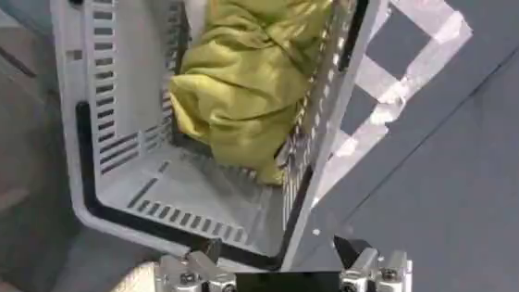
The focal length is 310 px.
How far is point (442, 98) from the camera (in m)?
0.483
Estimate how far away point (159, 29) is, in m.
0.437
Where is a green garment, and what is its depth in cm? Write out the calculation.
Location: (244, 80)
Edge pixels: (183, 57), (306, 94)
Size in pixels = √((306 - 183)² + (94 - 57)²) = 128 px
Real size ≈ 18.2 cm
Distance from the camera = focal length × real size / size in pixels = 310 × 18.2 / 128 = 44.1 cm
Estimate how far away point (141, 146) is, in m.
0.493
